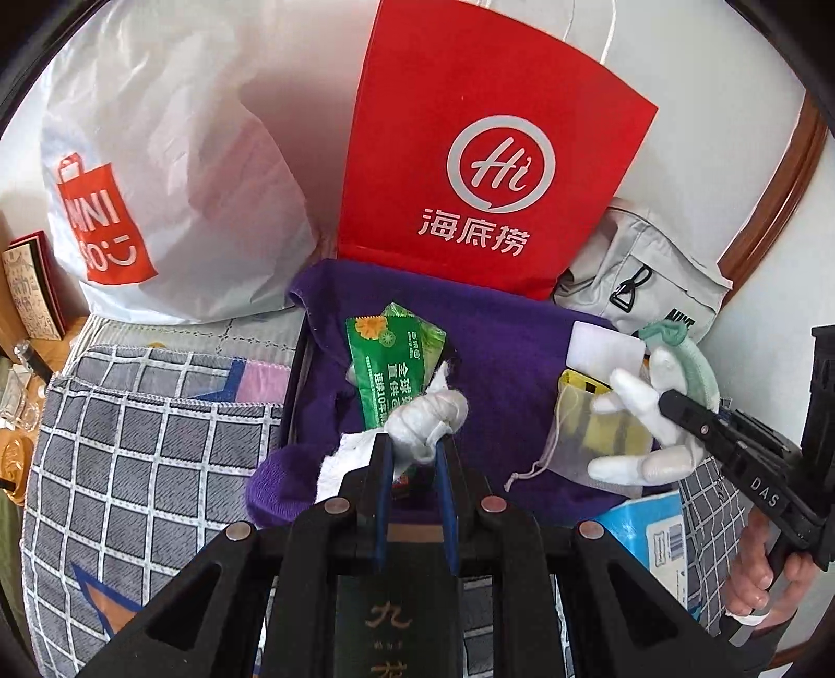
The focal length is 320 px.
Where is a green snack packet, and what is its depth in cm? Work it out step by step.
Location: (386, 354)
Edges: (355, 373), (424, 365)
Apparent size = √((424 - 355)² + (373 - 365)²) = 69 px
Real size ≈ 4.9 cm
Distance from the camera = focal length × real size / apparent size = 320 × 4.9 / 69 = 22.7 cm
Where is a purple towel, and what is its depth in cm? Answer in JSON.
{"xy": [511, 342], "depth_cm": 30.6}
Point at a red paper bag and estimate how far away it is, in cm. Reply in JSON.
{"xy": [494, 142], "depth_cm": 18.4}
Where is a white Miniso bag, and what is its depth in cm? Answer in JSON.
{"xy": [178, 217], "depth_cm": 12.7}
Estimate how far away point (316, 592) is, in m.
0.04
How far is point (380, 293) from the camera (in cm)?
27.8
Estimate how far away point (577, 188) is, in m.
0.21
